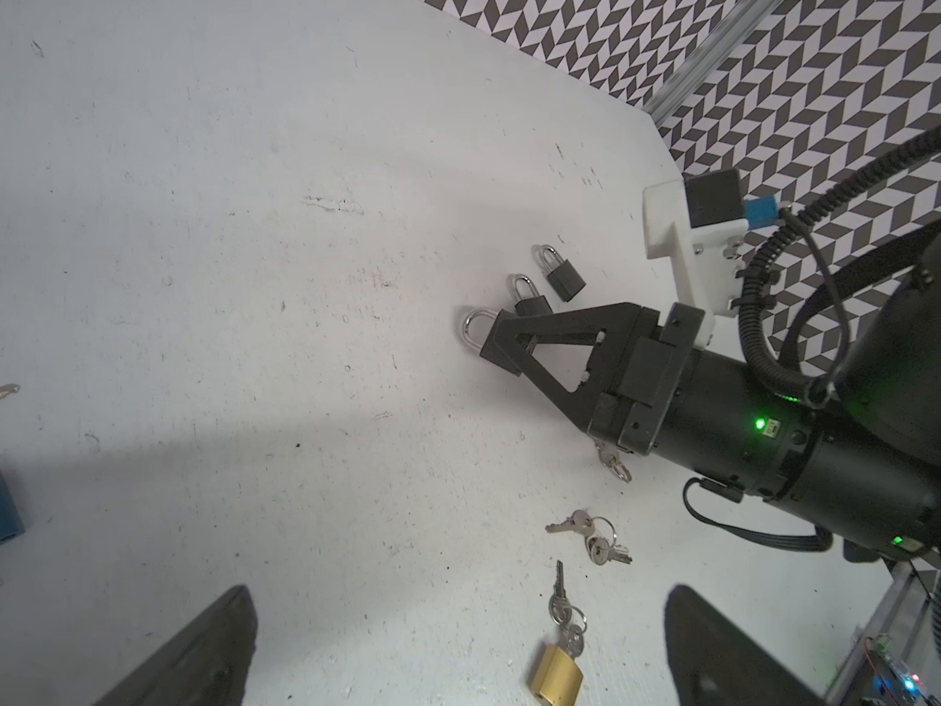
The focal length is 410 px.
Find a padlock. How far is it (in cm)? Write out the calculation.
Position in the image: (566, 283)
Edges: (540, 247), (575, 294)
Size in the image = √((575 − 540)² + (294 − 247)²) = 59 px
Actual size ≈ 5.4 cm
Depth = focal length × actual size ÷ size in the image = 410 × 5.4 ÷ 59 = 37.5 cm
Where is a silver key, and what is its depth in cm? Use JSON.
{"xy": [579, 523], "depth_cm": 27.2}
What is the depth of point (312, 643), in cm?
17.4
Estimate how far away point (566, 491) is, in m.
0.280
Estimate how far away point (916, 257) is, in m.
0.166
